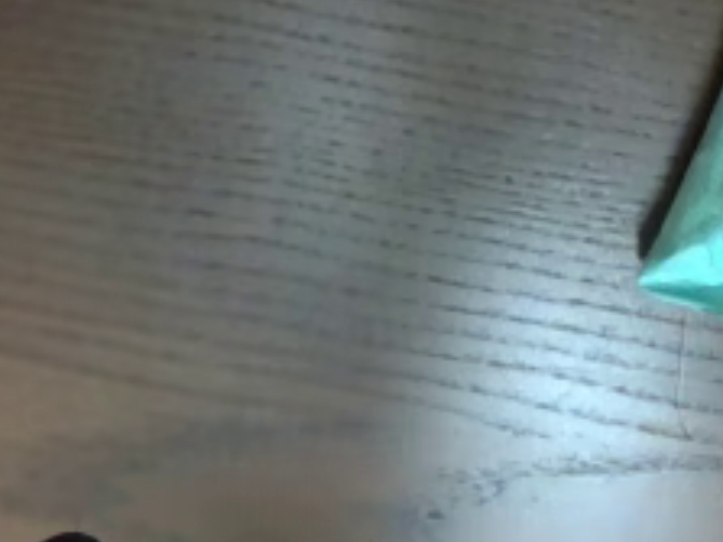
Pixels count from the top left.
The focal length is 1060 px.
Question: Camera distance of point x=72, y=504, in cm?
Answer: 30.9 cm

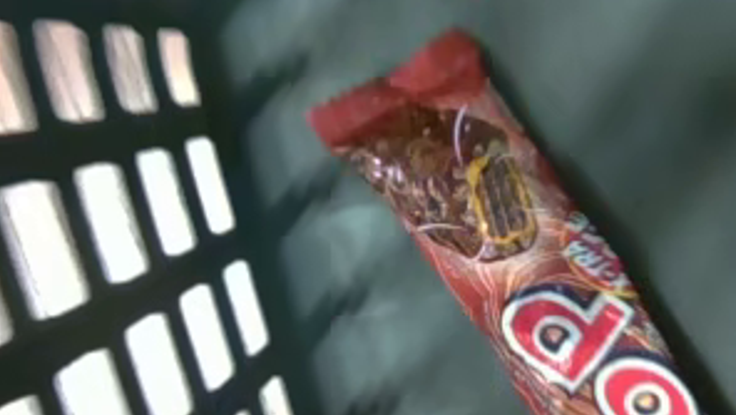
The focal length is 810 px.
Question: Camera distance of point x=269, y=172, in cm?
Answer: 24.7 cm

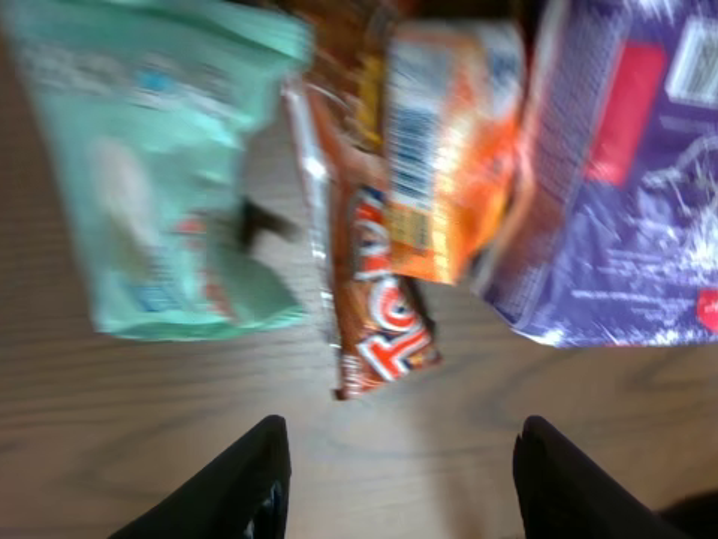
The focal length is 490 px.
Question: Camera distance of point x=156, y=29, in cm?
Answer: 12.4 cm

